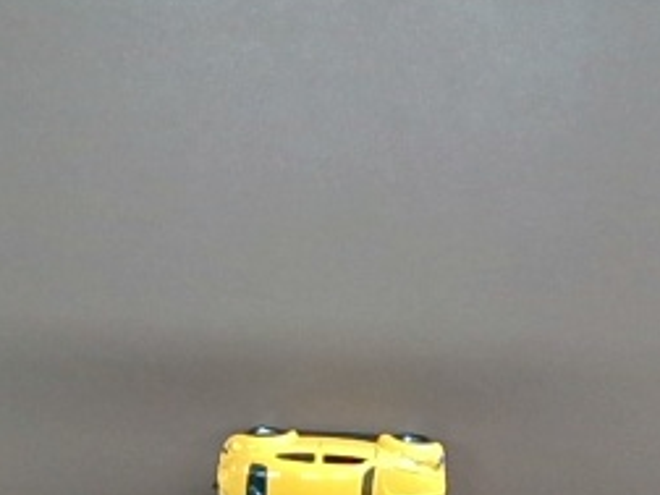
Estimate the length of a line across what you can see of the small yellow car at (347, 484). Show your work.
Actual span: about 10.5 cm
Endpoints: (215, 479), (445, 489)
Span in the image = sqrt((445 - 215)^2 + (489 - 479)^2) = 230 px
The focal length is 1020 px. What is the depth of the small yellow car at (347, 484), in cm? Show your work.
Distance = focal length * actual span / span in the image = 1020 * 10.5 / 230 = 46.6 cm
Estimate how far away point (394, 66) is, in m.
0.458
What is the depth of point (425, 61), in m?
0.457
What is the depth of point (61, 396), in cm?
48.1
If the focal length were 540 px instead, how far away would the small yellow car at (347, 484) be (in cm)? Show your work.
Distance = focal length * actual span / span in the image = 540 * 10.5 / 230 = 24.7 cm
